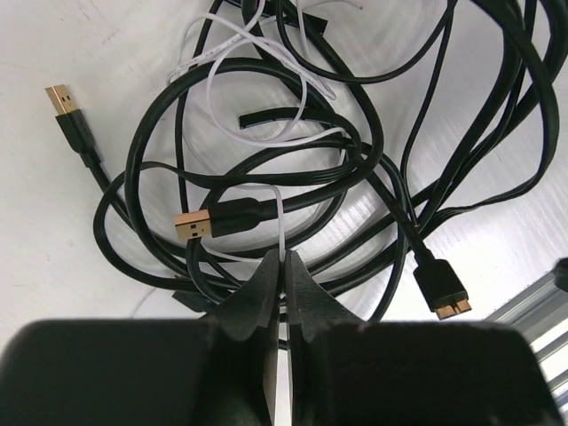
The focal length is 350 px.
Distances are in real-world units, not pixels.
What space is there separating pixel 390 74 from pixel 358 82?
1.7cm

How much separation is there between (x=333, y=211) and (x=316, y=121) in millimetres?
49

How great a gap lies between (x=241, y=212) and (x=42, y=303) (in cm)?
15.4

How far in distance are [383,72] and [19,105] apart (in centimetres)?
18.4

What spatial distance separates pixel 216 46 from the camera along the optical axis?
0.168 m

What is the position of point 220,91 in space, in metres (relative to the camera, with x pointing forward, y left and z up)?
(0.176, 0.027, 0.066)

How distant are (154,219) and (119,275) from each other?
41mm

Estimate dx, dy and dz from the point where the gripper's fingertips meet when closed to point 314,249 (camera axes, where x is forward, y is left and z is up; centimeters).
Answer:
(5.5, -2.5, 0.0)

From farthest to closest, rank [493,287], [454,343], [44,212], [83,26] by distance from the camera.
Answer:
[493,287] → [44,212] → [83,26] → [454,343]

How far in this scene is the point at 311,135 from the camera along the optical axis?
0.603 ft

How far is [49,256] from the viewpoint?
0.651 feet

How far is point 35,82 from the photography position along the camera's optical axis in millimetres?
172

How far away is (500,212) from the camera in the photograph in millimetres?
205

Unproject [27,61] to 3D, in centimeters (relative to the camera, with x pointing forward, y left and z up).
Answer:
(16.9, 11.8, 7.7)

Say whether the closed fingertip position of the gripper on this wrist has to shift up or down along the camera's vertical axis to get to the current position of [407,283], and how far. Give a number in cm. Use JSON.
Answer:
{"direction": "down", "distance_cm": 2.2}

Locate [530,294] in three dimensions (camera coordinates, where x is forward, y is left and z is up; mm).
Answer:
(225, -171, -48)

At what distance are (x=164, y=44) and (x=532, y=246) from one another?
243 millimetres

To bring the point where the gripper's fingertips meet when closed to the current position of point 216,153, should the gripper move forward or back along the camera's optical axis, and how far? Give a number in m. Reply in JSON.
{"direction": "forward", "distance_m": 0.036}

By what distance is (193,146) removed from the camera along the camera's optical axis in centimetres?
18.4

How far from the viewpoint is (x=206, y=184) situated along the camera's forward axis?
15.7 centimetres

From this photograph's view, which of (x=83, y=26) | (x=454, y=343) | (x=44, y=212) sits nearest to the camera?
(x=454, y=343)

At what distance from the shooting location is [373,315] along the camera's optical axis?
207 millimetres

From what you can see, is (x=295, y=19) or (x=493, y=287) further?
(x=493, y=287)

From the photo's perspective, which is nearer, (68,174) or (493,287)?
(68,174)

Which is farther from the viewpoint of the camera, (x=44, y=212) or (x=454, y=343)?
(x=44, y=212)

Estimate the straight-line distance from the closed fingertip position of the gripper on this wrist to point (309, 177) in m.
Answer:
0.043

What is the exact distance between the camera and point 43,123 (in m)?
0.177
